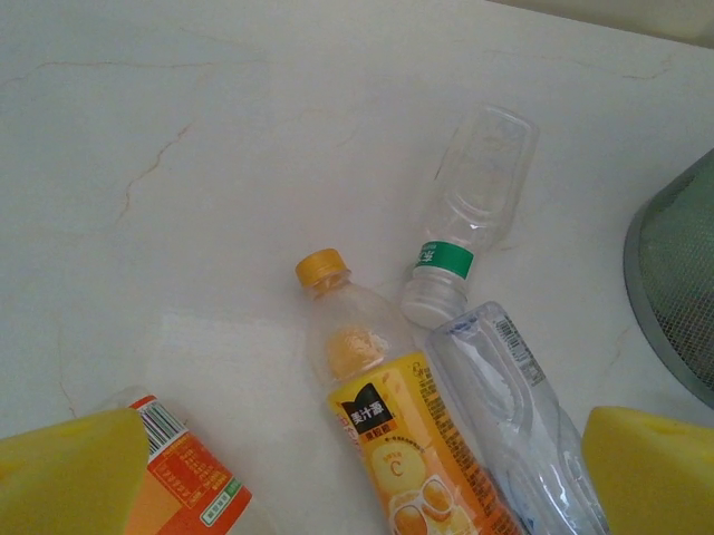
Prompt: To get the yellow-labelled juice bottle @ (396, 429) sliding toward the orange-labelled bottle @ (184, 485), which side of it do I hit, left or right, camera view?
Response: right

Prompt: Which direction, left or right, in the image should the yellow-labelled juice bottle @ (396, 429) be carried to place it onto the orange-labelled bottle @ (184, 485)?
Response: left

